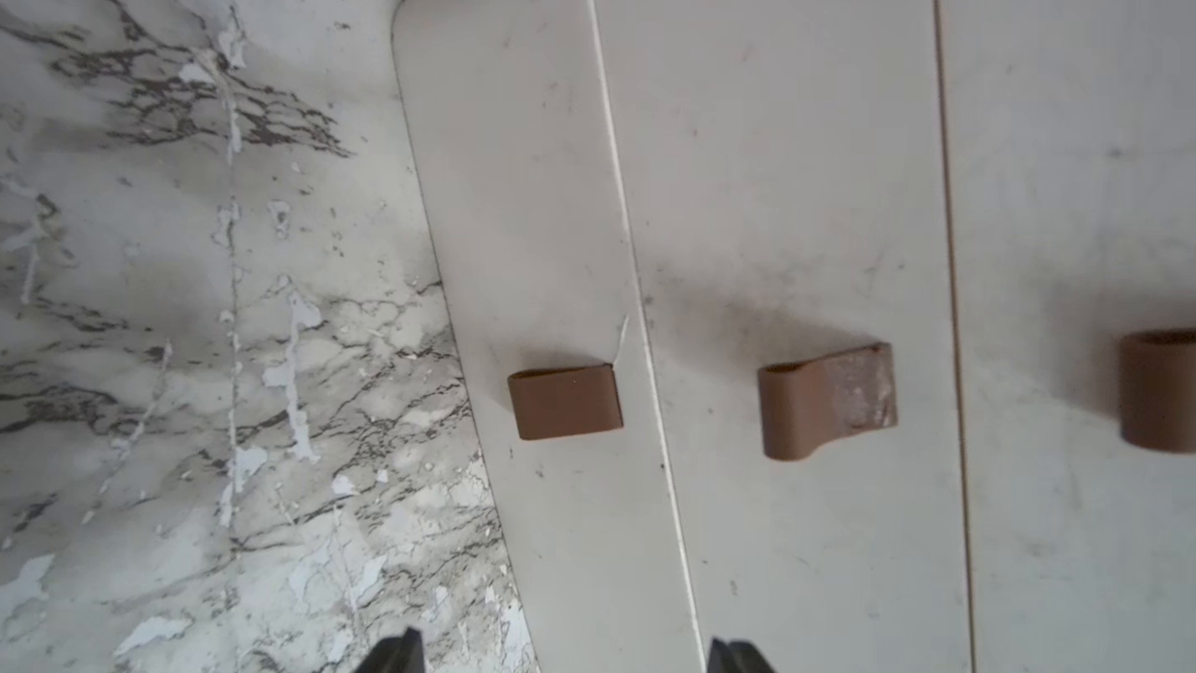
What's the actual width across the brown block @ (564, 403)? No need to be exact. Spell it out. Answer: twenty-one millimetres
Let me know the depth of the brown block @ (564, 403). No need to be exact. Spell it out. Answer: one hundred eighty-five millimetres
